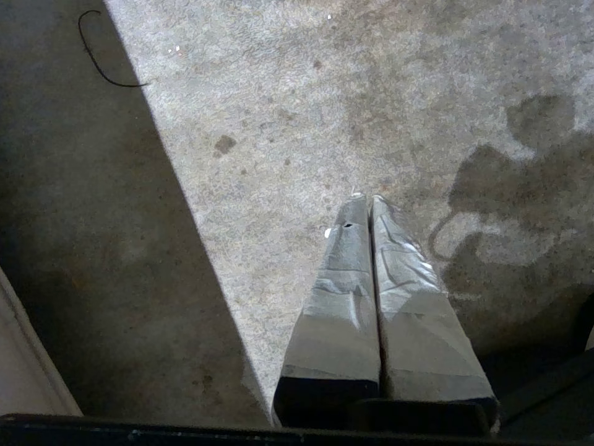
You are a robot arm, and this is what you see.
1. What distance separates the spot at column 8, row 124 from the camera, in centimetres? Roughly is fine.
51 cm
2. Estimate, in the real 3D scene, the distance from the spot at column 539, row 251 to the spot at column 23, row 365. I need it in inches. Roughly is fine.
22 in
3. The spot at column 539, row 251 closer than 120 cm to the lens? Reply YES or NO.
YES
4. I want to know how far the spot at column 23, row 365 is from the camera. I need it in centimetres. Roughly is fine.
41 cm
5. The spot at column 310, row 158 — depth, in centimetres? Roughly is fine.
47 cm
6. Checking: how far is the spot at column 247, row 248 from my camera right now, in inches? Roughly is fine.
20 in
